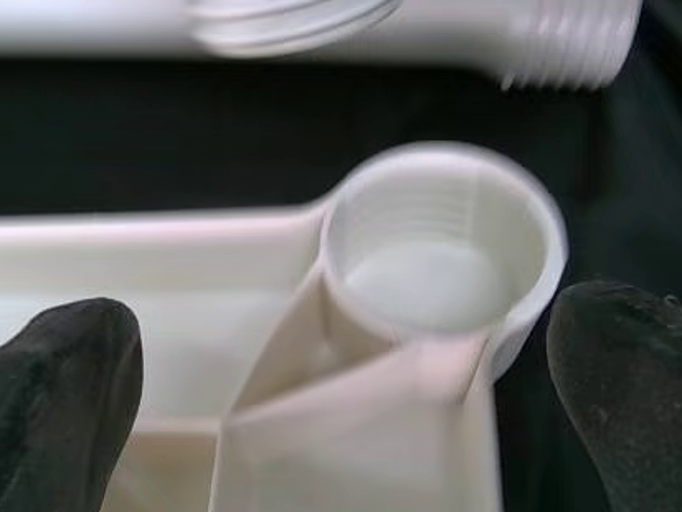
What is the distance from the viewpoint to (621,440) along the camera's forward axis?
0.282ft

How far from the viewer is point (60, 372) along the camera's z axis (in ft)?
0.231

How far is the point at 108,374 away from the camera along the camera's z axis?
0.286 feet

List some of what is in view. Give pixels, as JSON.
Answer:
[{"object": "threaded socket", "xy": [441, 248]}]

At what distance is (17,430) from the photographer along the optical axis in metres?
0.061

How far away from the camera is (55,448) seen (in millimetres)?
68

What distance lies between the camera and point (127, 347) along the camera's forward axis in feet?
0.312

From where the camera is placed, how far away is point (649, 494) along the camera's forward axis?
0.264 ft

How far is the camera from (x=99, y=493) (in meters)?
0.086
